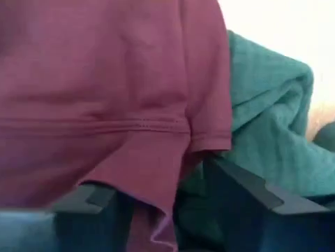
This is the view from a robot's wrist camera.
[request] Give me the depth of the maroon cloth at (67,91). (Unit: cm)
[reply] About 8.9 centimeters from the camera.
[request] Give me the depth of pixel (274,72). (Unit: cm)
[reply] About 11.2 centimeters from the camera.
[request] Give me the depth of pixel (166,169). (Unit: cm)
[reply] About 8.6 centimeters from the camera.
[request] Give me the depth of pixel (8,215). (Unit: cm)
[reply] About 3.2 centimeters from the camera.
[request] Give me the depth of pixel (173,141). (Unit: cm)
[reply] About 9.3 centimeters from the camera.
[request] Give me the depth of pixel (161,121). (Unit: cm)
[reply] About 9.4 centimeters from the camera.
